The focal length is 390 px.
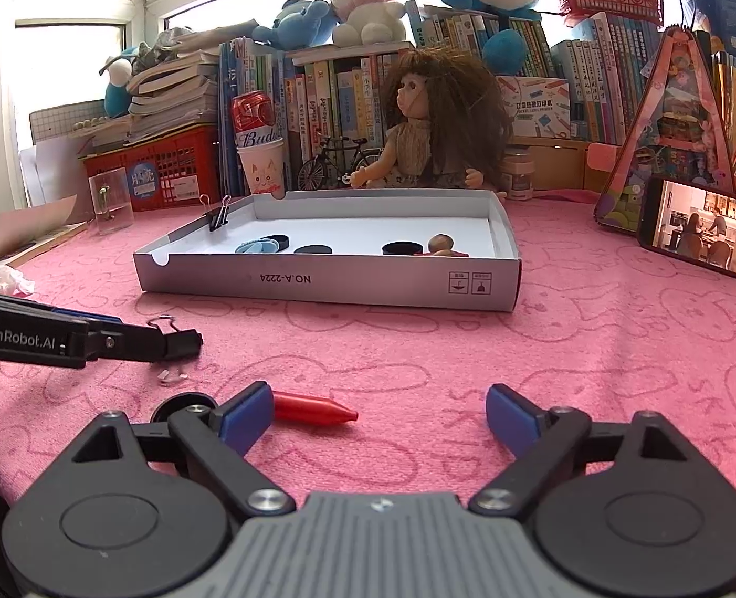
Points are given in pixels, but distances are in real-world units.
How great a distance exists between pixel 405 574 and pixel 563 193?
595 mm

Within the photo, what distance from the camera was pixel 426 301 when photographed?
9.68 inches

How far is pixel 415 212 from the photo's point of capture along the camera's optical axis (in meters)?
0.445

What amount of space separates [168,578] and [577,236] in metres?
0.425

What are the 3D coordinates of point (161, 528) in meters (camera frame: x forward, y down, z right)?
(0.046, 0.035, -0.032)

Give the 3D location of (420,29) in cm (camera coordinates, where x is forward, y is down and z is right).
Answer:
(53.3, -44.6, 8.2)

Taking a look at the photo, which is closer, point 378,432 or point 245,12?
point 378,432

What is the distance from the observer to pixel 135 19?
0.719 meters

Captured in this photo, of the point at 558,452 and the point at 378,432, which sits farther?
the point at 378,432

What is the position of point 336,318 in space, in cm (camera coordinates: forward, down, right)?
(24.7, 1.2, -2.0)

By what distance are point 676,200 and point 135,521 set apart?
450 millimetres

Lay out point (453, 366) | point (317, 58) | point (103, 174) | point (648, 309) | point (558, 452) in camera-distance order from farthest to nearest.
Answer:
point (317, 58) → point (103, 174) → point (648, 309) → point (453, 366) → point (558, 452)

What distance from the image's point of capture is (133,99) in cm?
60.3

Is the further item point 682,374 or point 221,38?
point 221,38

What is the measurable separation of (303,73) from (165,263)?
482mm

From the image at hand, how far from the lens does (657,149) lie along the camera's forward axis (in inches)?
12.43

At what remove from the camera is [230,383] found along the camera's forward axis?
19.1cm

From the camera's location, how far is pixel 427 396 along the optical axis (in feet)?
0.578

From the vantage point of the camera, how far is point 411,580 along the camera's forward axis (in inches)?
1.59

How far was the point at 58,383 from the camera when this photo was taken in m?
0.189

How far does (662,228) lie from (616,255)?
0.074 m

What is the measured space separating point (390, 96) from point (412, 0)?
20.5 centimetres

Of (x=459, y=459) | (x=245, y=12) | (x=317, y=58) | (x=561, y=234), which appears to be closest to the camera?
(x=459, y=459)
